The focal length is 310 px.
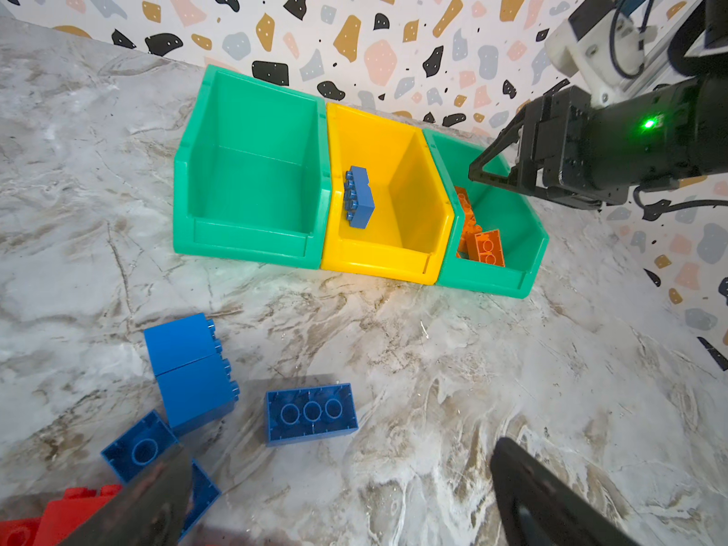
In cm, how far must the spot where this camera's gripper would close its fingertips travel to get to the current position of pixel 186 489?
4.6

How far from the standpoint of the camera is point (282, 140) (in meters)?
0.359

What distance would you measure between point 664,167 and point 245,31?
50.1 cm

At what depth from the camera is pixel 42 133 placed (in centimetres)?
26.7

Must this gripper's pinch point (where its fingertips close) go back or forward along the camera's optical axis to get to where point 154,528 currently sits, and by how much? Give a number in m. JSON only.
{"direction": "back", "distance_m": 0.022}

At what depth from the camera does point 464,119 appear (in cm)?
64.5

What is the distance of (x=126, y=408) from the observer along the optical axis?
0.598 ft

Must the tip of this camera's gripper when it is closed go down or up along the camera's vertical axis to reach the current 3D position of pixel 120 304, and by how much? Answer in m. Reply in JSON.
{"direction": "up", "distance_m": 0.032}

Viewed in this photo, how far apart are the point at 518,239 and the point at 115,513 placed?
1.312 ft

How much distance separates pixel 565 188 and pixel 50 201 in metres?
0.413

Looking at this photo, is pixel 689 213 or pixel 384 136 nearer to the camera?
pixel 384 136

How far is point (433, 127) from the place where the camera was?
0.583m

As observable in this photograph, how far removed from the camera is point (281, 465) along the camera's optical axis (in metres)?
0.199

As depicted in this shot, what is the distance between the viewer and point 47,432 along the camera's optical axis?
0.527 feet

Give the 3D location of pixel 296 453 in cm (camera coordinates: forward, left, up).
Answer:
(20.7, 4.8, -11.9)

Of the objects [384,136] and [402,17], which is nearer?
[384,136]

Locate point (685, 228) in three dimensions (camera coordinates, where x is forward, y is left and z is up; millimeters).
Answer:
(588, -562, 72)

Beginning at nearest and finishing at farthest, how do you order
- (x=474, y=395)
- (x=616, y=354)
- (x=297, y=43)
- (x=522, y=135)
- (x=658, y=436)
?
(x=522, y=135) < (x=474, y=395) < (x=658, y=436) < (x=616, y=354) < (x=297, y=43)

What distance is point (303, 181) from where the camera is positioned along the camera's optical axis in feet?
1.185

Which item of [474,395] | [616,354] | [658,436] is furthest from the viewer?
[616,354]

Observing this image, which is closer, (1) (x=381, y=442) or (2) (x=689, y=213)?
(1) (x=381, y=442)

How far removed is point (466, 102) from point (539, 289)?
0.380m

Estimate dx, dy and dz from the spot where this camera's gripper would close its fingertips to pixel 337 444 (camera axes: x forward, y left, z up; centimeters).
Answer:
(12.7, 1.3, -6.5)

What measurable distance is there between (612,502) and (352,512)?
249mm

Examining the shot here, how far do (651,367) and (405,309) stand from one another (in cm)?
35.5

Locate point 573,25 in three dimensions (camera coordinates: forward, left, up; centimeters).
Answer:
(26.9, -16.8, 18.7)

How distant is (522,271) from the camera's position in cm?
35.1
